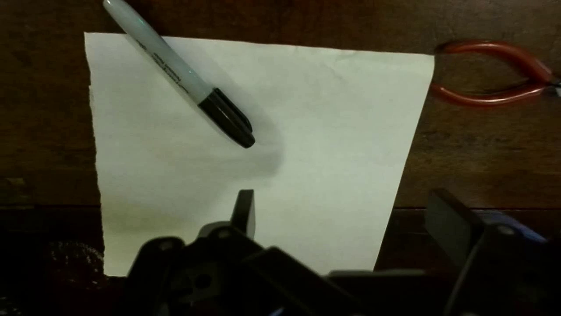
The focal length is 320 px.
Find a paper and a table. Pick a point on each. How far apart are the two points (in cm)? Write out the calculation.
Paper: at (319, 145), depth ≈ 27.0 cm
Table: at (482, 153), depth ≈ 27.1 cm
Gap across the image ≈ 13.7 cm
Depth gap = 27.1 - 27.0 = 0.1 cm
Distance = sqrt(gap across the image^2 + depth gap^2) = sqrt(13.7^2 + 0.1^2) = 13.7 cm
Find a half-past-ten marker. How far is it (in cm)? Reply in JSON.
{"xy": [175, 66], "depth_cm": 22.7}
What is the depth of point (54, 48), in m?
0.23
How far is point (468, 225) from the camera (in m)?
0.13
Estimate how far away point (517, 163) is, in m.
0.27
